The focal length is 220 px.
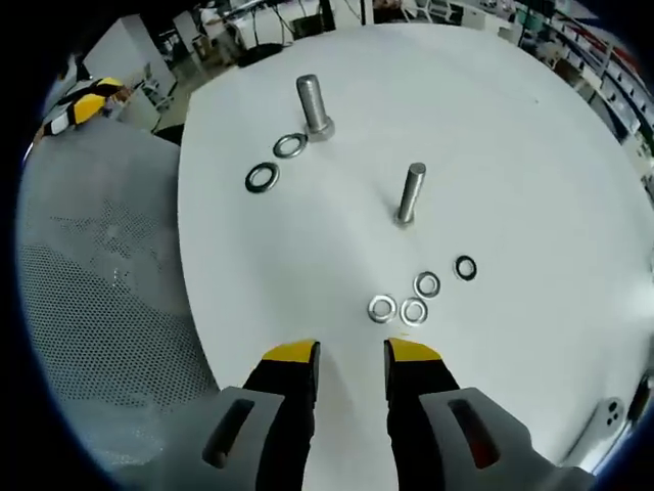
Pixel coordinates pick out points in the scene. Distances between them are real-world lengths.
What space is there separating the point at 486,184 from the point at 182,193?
32.8 cm

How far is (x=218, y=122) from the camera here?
24.4 cm

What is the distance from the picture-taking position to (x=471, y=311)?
0.422 feet

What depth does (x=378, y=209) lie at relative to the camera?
16.3cm

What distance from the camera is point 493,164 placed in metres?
0.166

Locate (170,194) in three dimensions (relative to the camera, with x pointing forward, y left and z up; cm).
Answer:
(22.0, 23.7, 6.8)

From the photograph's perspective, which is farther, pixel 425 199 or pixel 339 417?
pixel 425 199

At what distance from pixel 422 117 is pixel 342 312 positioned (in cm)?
21.2

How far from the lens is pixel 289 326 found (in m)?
0.141

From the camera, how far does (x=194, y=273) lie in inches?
6.46

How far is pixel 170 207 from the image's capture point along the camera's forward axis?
0.694 ft

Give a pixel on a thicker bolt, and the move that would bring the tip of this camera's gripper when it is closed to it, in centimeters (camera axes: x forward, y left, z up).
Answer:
[312, 104], offset (3.1, 3.8, 17.7)

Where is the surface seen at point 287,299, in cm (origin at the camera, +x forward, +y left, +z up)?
(14.8, 4.0, -3.9)

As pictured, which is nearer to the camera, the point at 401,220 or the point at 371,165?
the point at 401,220

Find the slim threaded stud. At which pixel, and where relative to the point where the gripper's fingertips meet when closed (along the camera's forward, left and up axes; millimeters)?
[410,192], offset (-10, -27, 85)

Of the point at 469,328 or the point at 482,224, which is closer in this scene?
the point at 469,328

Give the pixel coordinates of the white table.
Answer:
[531,164]

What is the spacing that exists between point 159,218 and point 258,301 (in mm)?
188

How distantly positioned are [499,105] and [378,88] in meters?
0.179

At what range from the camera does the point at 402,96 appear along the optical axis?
211 mm
